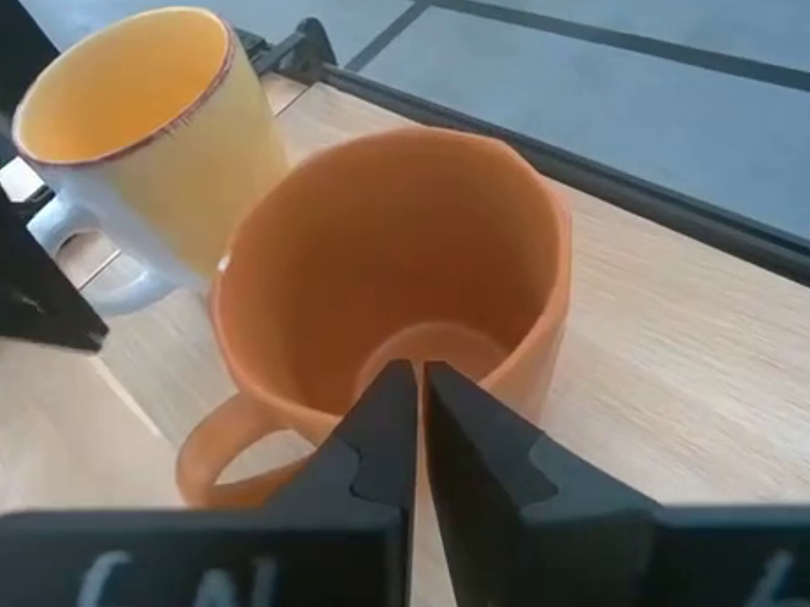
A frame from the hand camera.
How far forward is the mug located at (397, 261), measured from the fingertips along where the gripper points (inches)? 4.0
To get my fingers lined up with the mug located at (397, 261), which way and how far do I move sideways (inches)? left 0.1
